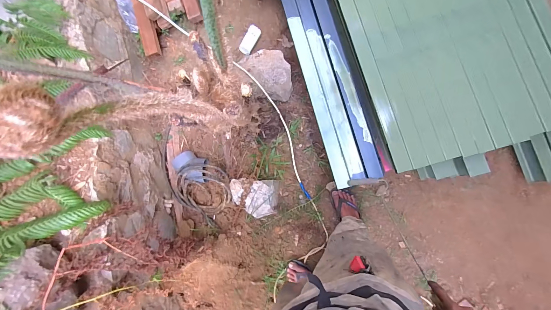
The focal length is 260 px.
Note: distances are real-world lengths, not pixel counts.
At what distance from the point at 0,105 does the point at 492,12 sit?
1409 mm

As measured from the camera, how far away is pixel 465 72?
0.99 metres

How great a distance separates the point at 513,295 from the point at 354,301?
1.20 m

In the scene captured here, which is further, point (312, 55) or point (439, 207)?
point (439, 207)

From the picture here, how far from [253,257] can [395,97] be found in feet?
3.08

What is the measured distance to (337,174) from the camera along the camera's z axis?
3.397 feet

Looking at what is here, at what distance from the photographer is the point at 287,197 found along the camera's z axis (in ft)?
4.23

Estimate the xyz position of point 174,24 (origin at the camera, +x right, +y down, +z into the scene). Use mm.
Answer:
(-525, -681, 1364)

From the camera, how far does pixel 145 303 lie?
3.382ft

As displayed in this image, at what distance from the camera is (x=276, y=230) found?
1.28 metres

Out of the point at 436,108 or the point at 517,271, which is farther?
the point at 517,271

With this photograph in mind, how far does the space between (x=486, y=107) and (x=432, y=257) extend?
2.266ft

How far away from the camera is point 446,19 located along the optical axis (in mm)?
1037

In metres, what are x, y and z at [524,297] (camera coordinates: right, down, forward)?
(1.090, 0.622, 1.142)

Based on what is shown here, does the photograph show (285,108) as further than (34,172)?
Yes

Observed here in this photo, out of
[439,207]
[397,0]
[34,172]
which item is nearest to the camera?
[34,172]

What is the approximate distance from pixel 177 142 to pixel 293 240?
0.78 m

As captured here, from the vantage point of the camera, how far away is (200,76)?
69.5cm

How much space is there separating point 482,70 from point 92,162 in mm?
1500

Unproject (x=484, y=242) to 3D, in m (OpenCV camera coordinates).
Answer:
(0.935, 0.393, 1.170)

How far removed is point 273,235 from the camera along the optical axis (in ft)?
4.18

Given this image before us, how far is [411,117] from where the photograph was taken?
3.301 ft

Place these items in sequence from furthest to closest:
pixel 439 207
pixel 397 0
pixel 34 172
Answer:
pixel 439 207 → pixel 397 0 → pixel 34 172
